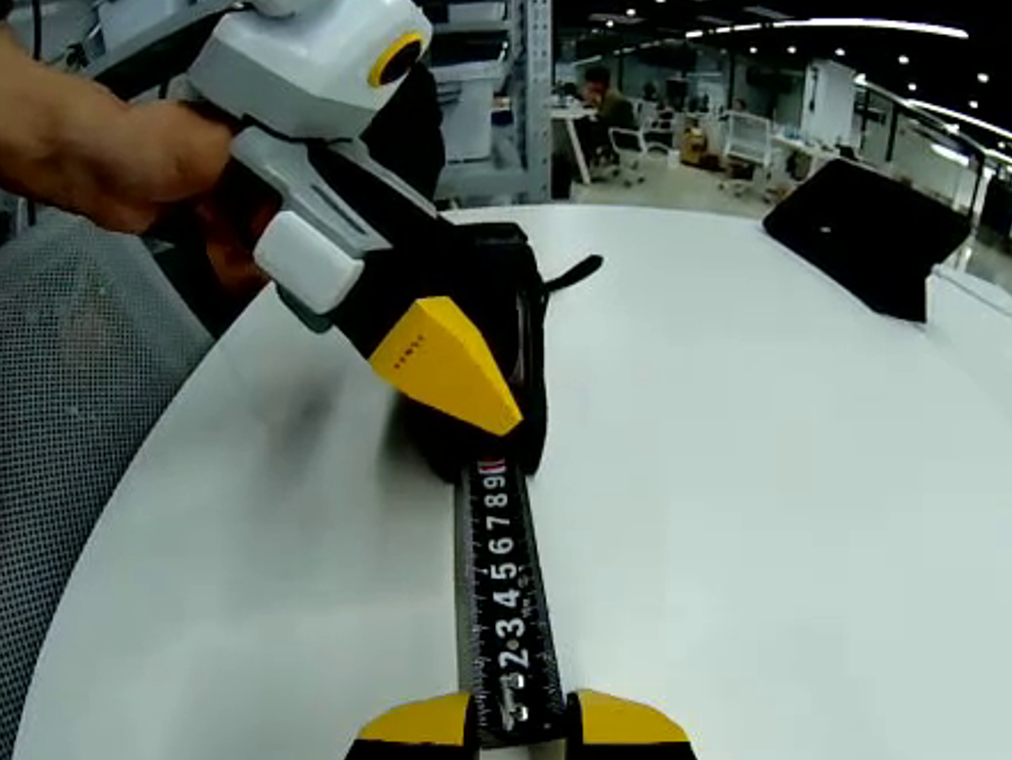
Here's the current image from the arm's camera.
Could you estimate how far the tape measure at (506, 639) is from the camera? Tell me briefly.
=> The camera sees the tape measure at (506, 639) at a depth of 12.1 centimeters.
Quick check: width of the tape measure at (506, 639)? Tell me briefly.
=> Side to side, the width of the tape measure at (506, 639) is about 2.3 centimeters.
